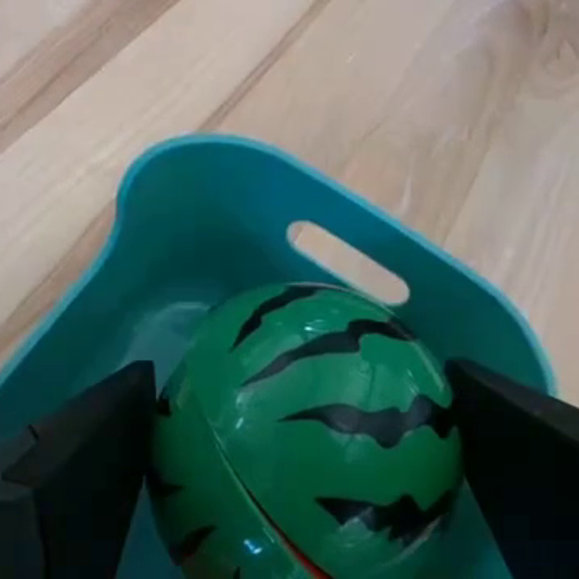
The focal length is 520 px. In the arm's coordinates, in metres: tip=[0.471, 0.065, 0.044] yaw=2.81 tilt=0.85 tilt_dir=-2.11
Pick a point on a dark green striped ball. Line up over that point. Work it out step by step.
Dark green striped ball: at (311, 418)
Where the gripper would land: (298, 380)
Gap right in the picture ≈ -0.007 m, after correcting for the viewing angle (in raw pixels, the point is right of the landing spot)
Gap up in the picture ≈ -0.015 m
Picture right, in the arm's axes = (cos(yaw), sin(yaw)) = (cos(2.81), sin(2.81)) = (-0.946, 0.326)
Picture up, in the arm's axes = (-sin(yaw), cos(yaw)) = (-0.326, -0.946)
Move = gap right × picture right + gap up × picture up = -0.007 × (-0.946, 0.326) + (-0.015) × (-0.326, -0.946) = (0.012, 0.012) m
Goal = tip + move = (0.471, 0.065) + (0.012, 0.012) = (0.483, 0.077) m
Length of the move = √(0.012² + 0.012²) = 0.017 m
Lined up before moving (within 0.02 m)? 0.017 < 0.02, so yes
